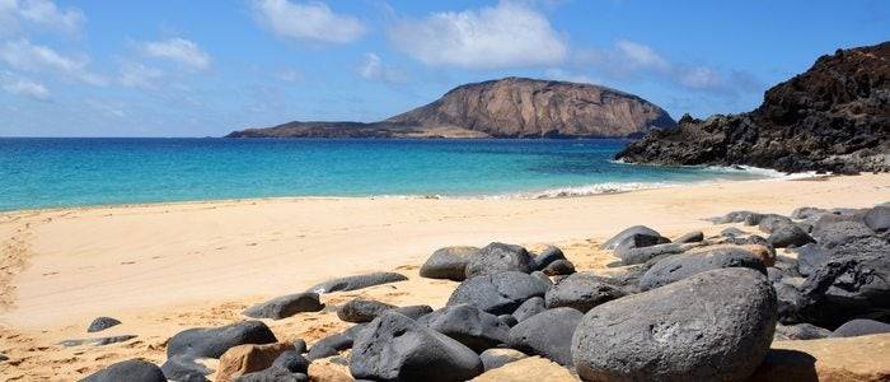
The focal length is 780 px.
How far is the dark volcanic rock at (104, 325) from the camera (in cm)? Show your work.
Endpoints: (87, 331), (119, 320)
True span ≈ 34.5 cm
Span in the image = √((119 - 87)² + (331 - 320)²) = 34 px
Depth = focal length · true span / span in the image = 780 · 34.5 / 34 = 791.5 cm
